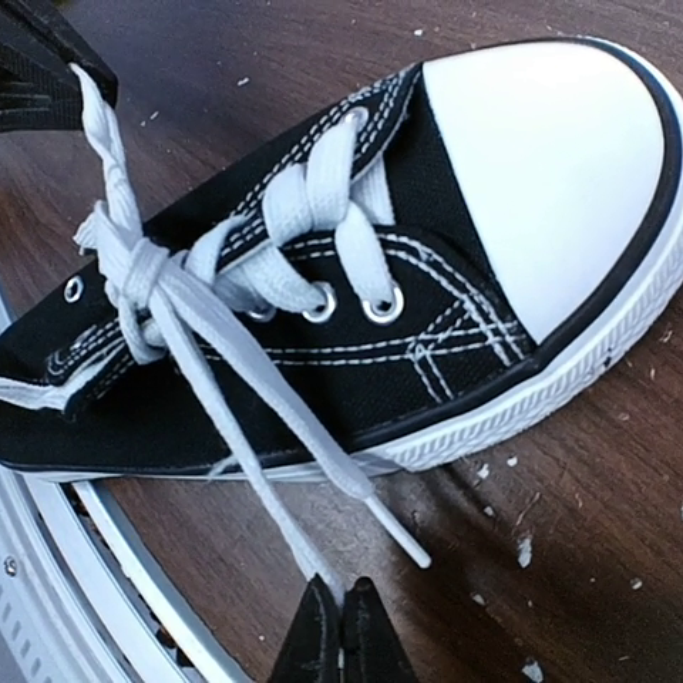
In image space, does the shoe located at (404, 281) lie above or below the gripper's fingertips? Above
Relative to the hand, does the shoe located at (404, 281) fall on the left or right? right
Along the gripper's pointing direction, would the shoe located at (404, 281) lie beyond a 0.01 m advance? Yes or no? Yes
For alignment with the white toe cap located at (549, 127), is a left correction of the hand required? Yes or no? No
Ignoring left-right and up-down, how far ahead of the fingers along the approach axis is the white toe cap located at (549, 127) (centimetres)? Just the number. 2.6
